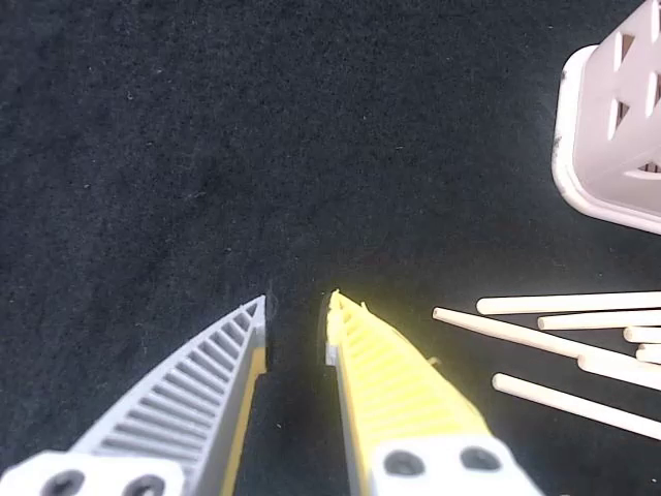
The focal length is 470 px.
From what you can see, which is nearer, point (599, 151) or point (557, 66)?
point (599, 151)

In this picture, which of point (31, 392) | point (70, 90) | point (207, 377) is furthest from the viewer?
point (70, 90)

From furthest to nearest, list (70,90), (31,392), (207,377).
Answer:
(70,90) > (31,392) > (207,377)

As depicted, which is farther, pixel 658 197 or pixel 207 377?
pixel 658 197

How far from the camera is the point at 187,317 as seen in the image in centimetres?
15.0

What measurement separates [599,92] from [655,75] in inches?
1.18

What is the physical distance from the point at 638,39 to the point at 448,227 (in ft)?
0.266

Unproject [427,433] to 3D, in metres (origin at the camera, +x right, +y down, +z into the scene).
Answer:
(0.019, 0.034, 0.084)

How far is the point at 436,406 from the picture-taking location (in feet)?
0.298

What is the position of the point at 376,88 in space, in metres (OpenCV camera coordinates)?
(0.022, -0.058, 0.177)

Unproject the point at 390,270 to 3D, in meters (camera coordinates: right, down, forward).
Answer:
(0.025, 0.009, 0.161)

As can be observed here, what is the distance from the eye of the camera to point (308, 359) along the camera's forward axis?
0.151 m

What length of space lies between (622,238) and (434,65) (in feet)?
0.310

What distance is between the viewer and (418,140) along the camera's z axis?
0.570ft

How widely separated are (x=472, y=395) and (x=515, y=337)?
0.025 m

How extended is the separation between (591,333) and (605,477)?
47mm

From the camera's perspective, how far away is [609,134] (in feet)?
0.484

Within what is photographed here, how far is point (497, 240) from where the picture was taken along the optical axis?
168 mm

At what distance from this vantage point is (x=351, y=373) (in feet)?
0.344

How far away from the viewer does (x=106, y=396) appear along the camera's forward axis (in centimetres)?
14.2

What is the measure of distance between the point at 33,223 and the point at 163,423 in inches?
4.06

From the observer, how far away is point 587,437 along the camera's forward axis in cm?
15.5
